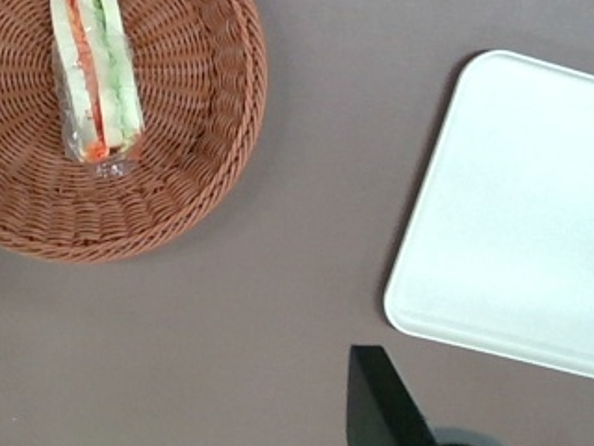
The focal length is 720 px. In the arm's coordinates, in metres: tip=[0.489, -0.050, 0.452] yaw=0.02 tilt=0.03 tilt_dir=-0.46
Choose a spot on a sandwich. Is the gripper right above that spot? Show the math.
Sandwich: at (95, 69)
Spot straight below the gripper: (166, 94)
Gap right in the picture ~ -0.048 m
Gap up in the picture ~ 0.029 m
Picture right, in the arm's axes = (cos(yaw), sin(yaw)) = (cos(0.02), sin(0.02)) = (1.000, 0.020)
Picture up, in the arm's axes = (-sin(yaw), cos(yaw)) = (-0.020, 1.000)
Move = gap right * picture right + gap up * picture up = -0.048 * (1.000, 0.020) + 0.029 * (-0.020, 1.000) = (-0.049, 0.028) m
Target = tip + move = (0.489, -0.050) + (-0.049, 0.028) = (0.440, -0.022) m
Distance to move = sqrt((-0.049)**2 + 0.028**2) = 0.056 m
Lined up (within 0.02 m)? 0.056 >= 0.02, so no
